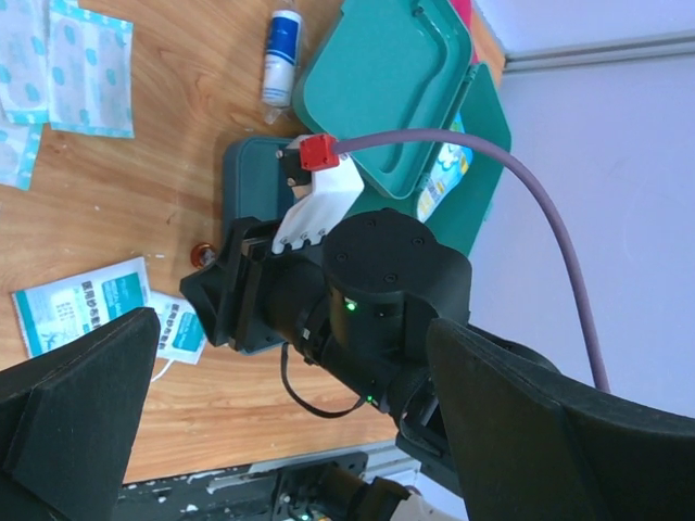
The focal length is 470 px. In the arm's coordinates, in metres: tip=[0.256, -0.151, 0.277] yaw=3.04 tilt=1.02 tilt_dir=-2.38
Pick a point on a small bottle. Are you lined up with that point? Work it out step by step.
Small bottle: pixel (281, 51)
Where the gripper would land if lowered straight down: (21, 243)
Offset right in the picture ≈ 0.228 m
Offset up in the picture ≈ 0.169 m
Picture right, in the arm's axes = (cos(yaw), sin(yaw)) = (cos(3.04), sin(3.04)) = (-0.995, 0.101)
Picture up, in the arm's axes = (-sin(yaw), cos(yaw)) = (-0.101, -0.995)
Move = offset right × picture right + offset up × picture up = 0.228 × (-0.995, 0.101) + 0.169 × (-0.101, -0.995) = (-0.244, -0.145) m
Target = tip + move = (0.256, -0.151) + (-0.244, -0.145) = (0.012, -0.296) m
Distance to move = √((-0.244)² + (-0.145)²) = 0.284 m
Lined up (within 0.02 m)? 0.284 ≥ 0.02, so no
